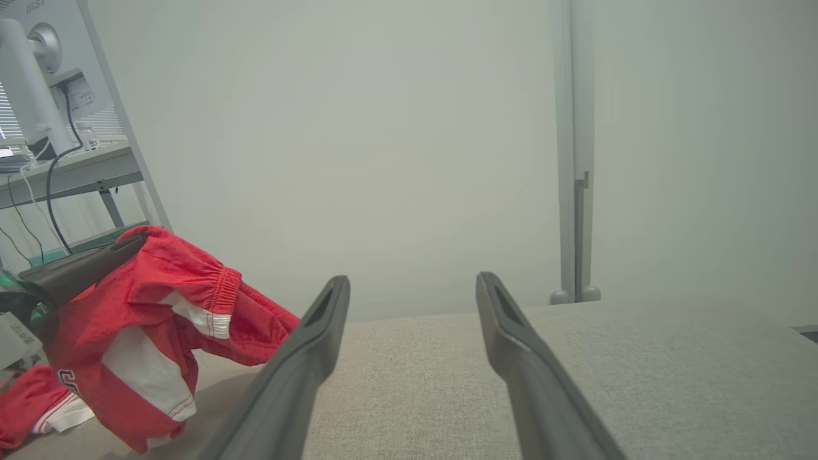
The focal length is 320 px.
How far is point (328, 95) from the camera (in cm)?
65.1
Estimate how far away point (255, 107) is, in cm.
68.1
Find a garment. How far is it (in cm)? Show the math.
Position in the image: (159, 306)
Endpoints: (96, 416), (222, 265)
Size in the image = √((222 - 96)² + (416 - 265)²) = 197 px
Actual size ≈ 14.8 cm
Distance = focal length · actual size / size in the image = 320 · 14.8 / 197 = 24.0 cm
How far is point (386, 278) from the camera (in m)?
0.777
